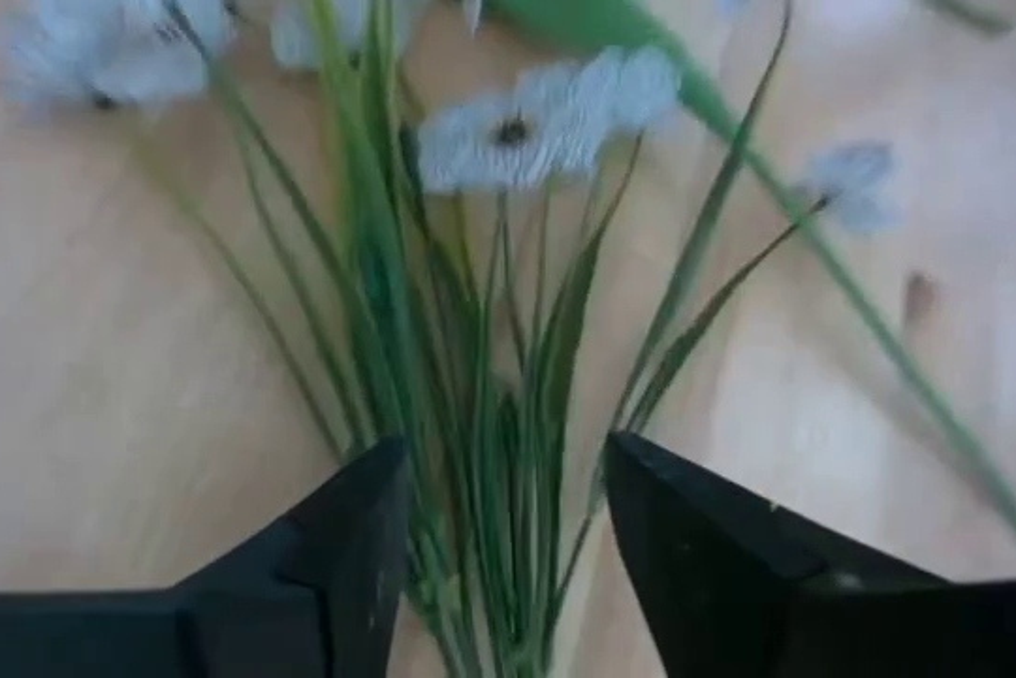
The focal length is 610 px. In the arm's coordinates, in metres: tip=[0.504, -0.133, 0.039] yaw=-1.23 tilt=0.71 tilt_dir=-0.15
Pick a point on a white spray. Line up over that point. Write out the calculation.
White spray: at (480, 377)
Spot straight below the gripper: (422, 467)
Offset right in the image ≈ 0.016 m
Offset up in the image ≈ 0.023 m
Image right, in the arm's axes = (cos(yaw), sin(yaw)) = (cos(-1.23), sin(-1.23)) = (0.334, -0.942)
Image up, in the arm's axes = (-sin(yaw), cos(yaw)) = (0.942, 0.334)
Move = offset right × image right + offset up × image up = 0.016 × (0.334, -0.942) + 0.023 × (0.942, 0.334) = (0.027, -0.007) m
Target = tip + move = (0.504, -0.133) + (0.027, -0.007) = (0.531, -0.140) m
Distance to move = √(0.027² + (-0.007)²) = 0.028 m
Lined up already (within 0.02 m)? 0.028 ≥ 0.02, so no
